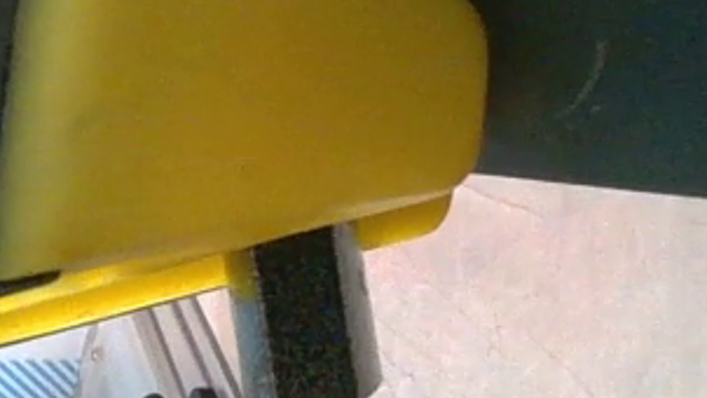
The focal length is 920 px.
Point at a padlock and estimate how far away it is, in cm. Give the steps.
Location: (305, 317)
Opposite edges: (236, 333), (368, 312)
Span in pixels = √((368 − 236)² + (333 − 312)²) = 134 px
Actual span ≈ 1.2 cm
Distance = focal length × actual span ÷ span in pixels = 920 × 1.2 ÷ 134 = 8.2 cm
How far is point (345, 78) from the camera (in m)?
0.06
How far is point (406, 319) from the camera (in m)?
0.33
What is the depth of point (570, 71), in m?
0.08
